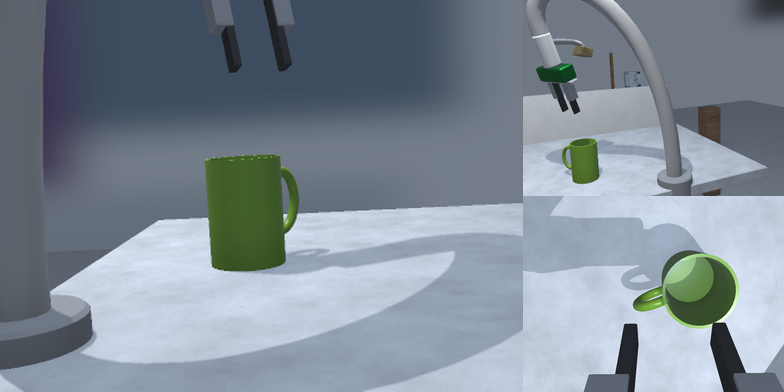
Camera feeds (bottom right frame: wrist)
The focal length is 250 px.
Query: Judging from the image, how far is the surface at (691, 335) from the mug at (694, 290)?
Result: About 6.5 centimeters apart.
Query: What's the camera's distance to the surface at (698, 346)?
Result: It's 34.7 centimeters away.
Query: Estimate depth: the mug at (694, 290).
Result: 32.7 centimeters from the camera.
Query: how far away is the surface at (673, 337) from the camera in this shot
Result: About 34.6 centimeters from the camera.
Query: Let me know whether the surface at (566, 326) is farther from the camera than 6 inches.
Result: yes
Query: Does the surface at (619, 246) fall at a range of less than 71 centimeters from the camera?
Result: yes
